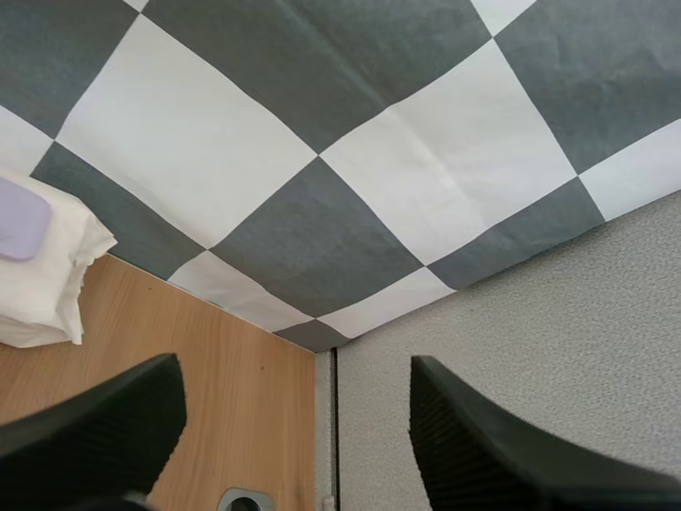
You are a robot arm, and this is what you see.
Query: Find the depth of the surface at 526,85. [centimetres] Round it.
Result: 29
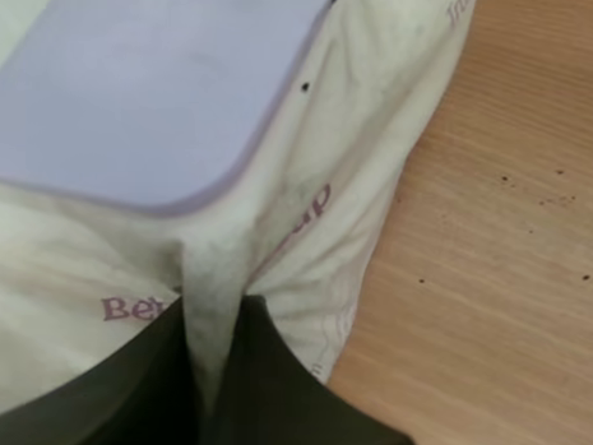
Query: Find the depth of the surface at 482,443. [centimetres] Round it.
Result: 14
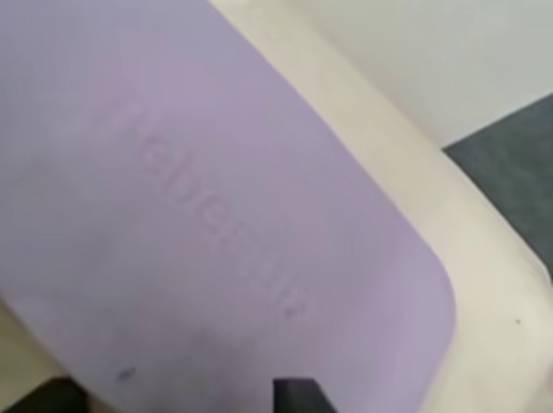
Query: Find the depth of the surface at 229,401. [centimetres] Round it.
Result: 12
